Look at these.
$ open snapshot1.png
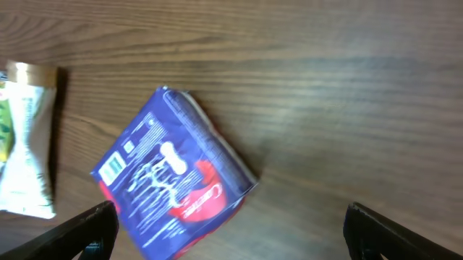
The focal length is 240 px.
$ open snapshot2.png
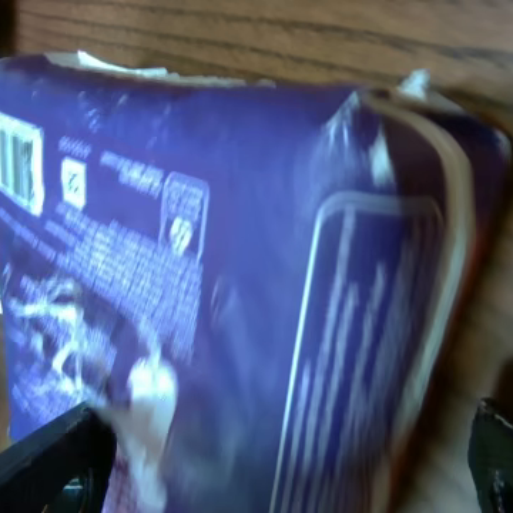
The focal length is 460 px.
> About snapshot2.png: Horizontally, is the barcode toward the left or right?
Left
